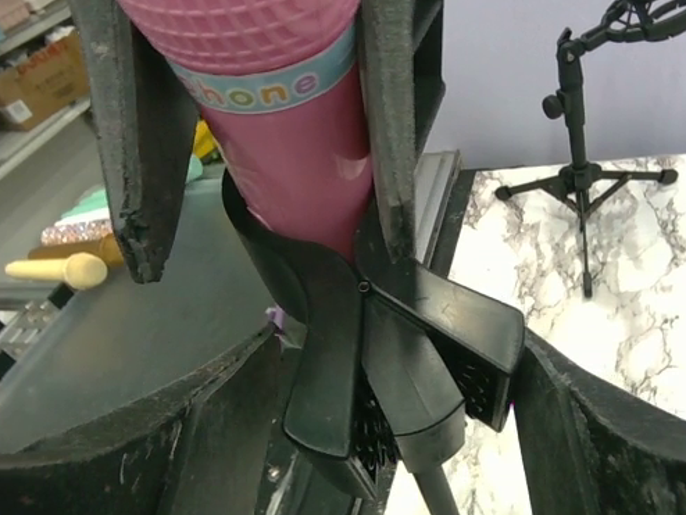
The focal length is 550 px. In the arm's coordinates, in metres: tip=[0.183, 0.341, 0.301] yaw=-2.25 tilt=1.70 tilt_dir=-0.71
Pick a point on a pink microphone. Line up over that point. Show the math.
Pink microphone: pixel (247, 10)
Spot straight below the gripper: (393, 338)
Offset right in the image: about 0.003 m
Offset up in the image: about -0.014 m (as if seen from straight overhead; perspective puts the point's pixel above the landing spot)
Image right, in the arm's axes = (cos(yaw), sin(yaw)) = (cos(-2.25), sin(-2.25)) = (-0.628, -0.778)
Image up, in the arm's axes = (-sin(yaw), cos(yaw)) = (0.778, -0.628)
Move = offset right * image right + offset up * image up = 0.003 * (-0.628, -0.778) + (-0.014) * (0.778, -0.628) = (-0.013, 0.006) m
Goal = tip + move = (0.183, 0.341) + (-0.013, 0.006) = (0.170, 0.347) m
Length of the move = sqrt((-0.013)^2 + 0.006^2) = 0.014 m
Lined up to begin with (within 0.02 m)? 0.014 < 0.02, so yes
